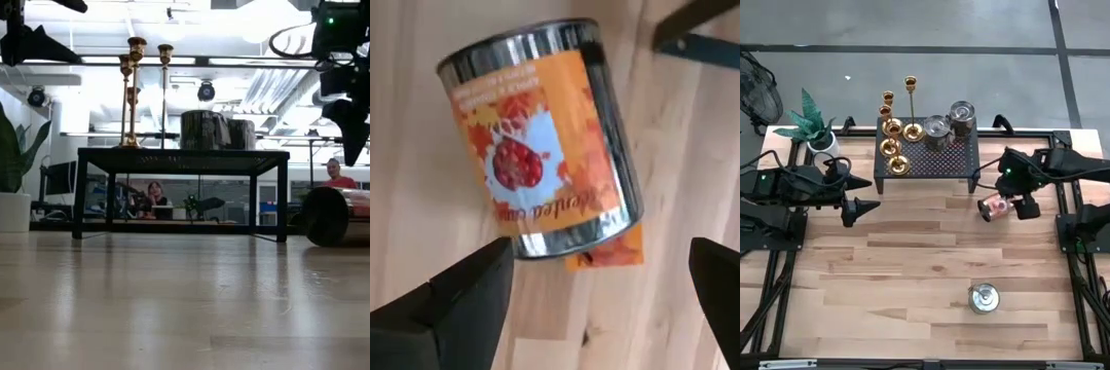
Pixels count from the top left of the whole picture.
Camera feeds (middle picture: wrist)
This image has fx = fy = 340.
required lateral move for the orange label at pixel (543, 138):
Left.
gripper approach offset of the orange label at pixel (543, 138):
3.5 centimetres.
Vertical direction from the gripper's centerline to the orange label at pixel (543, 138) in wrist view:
Up.
